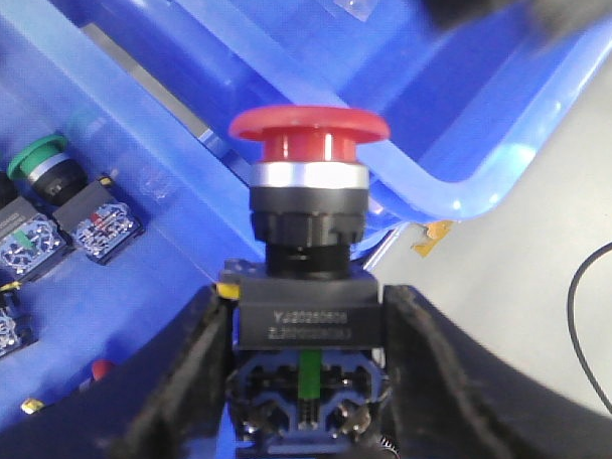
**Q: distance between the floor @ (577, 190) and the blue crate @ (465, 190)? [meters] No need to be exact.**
They're about 1.23 meters apart.

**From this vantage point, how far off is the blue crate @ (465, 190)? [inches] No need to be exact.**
Depth: 8 inches.

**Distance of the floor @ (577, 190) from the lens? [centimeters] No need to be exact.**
Its depth is about 125 centimeters.

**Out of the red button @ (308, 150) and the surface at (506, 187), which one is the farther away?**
The surface at (506, 187) is the more distant one.

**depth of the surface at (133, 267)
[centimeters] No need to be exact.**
Looks like 31 centimeters.

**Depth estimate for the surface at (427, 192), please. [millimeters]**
That's 191 millimeters.

